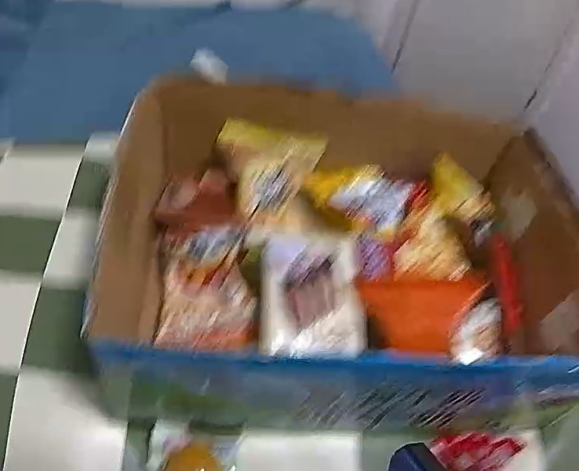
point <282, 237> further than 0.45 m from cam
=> No.
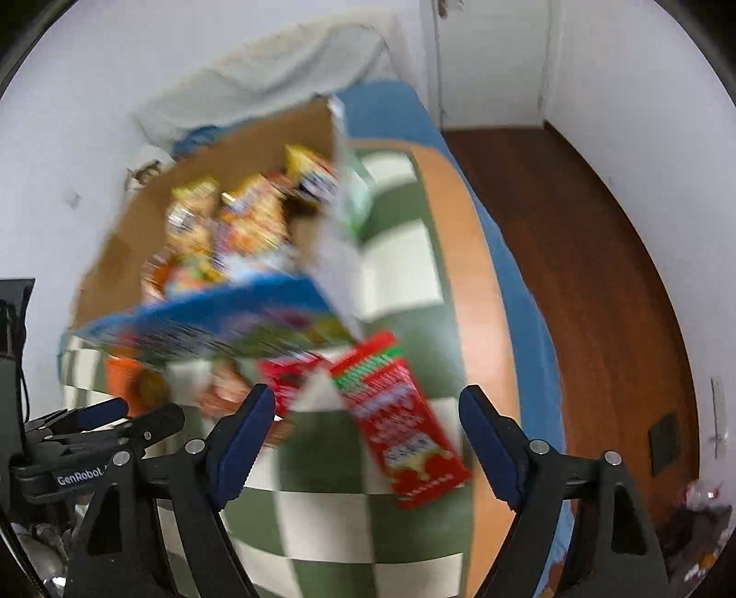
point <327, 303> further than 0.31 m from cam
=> No.
